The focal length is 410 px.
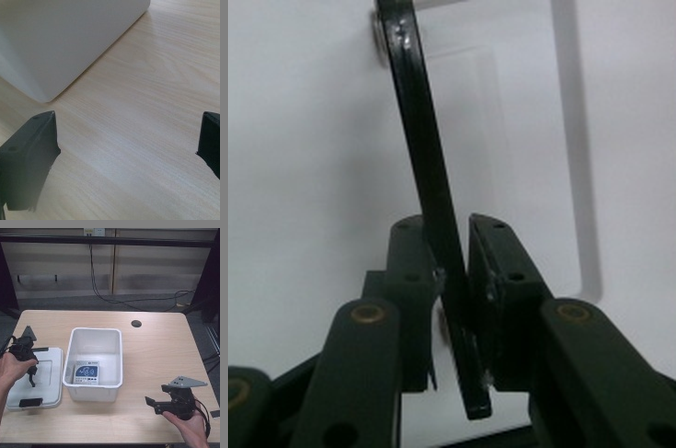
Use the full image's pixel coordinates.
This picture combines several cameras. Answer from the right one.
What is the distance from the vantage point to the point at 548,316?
0.241ft

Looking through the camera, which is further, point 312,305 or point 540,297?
point 312,305

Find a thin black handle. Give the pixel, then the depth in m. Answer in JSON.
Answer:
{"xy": [424, 176], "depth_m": 0.085}

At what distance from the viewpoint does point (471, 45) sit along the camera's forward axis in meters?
0.126

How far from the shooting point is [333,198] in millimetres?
123

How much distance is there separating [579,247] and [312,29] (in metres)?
0.116

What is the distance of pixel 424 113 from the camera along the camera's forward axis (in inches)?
3.15

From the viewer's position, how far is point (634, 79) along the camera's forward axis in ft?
0.430

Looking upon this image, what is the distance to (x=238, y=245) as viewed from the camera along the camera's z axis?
12.1 cm

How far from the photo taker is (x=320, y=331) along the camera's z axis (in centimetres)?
13.6

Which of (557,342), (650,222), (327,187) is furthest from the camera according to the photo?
(650,222)

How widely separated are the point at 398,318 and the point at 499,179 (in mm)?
81

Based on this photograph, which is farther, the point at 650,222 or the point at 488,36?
the point at 650,222

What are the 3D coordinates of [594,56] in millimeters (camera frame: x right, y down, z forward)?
(43, -51, 127)

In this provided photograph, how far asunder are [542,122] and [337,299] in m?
0.091

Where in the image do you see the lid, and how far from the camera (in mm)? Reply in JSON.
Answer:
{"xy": [257, 148], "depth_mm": 115}

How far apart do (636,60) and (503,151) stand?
1.87 inches

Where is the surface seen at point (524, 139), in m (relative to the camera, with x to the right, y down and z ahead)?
(0.023, -0.028, 0.138)

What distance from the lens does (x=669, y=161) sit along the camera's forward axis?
0.141m
